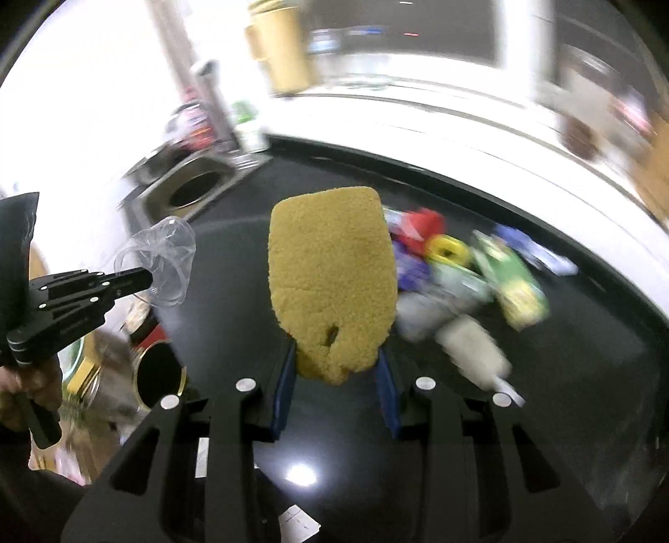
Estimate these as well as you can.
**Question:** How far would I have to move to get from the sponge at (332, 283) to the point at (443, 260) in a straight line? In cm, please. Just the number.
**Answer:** 26.2

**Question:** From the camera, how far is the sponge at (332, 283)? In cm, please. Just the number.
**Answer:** 11.0

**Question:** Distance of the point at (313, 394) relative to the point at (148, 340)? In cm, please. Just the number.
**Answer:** 116.8

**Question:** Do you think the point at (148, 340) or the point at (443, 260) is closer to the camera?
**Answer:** point at (443, 260)

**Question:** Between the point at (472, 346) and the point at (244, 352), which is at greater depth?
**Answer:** point at (244, 352)

